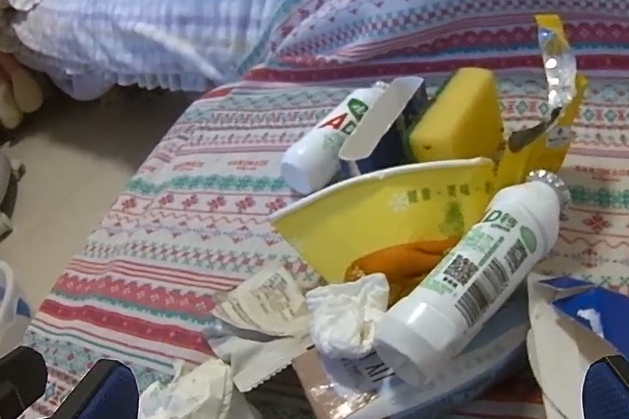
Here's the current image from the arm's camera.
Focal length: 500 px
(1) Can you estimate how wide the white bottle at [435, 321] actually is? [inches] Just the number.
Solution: 1.2
